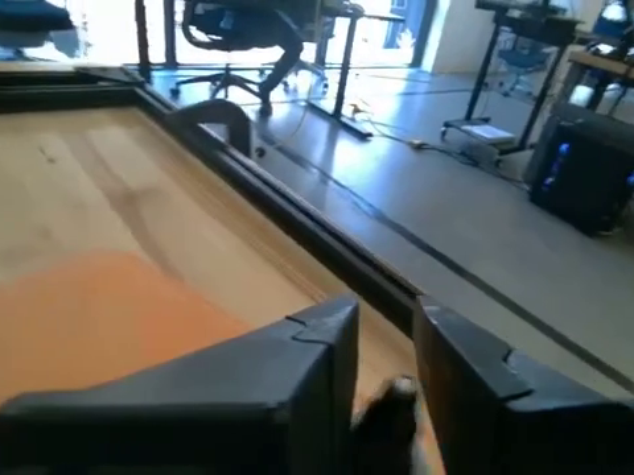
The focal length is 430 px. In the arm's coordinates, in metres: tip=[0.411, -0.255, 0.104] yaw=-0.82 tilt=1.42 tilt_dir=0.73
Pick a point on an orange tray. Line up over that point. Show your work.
Orange tray: pixel (65, 317)
Going straight down, the gripper lands: below the image
Gap right in the image ≈ -0.133 m
Gap up in the image ≈ 0.070 m
Image right, in the arm's axes = (cos(yaw), sin(yaw)) = (cos(-0.82), sin(-0.82)) = (0.682, -0.731)
Image up, in the arm's axes = (-sin(yaw), cos(yaw)) = (0.731, 0.682)
Move = gap right × image right + gap up × image up = -0.133 × (0.682, -0.731) + 0.070 × (0.731, 0.682) = (-0.040, 0.145) m
Goal = tip + move = (0.411, -0.255) + (-0.040, 0.145) = (0.371, -0.110) m
Length of the move = √((-0.040)² + 0.145²) = 0.150 m
Lined up before the move (within 0.02 m)? 0.150 ≥ 0.02, so no
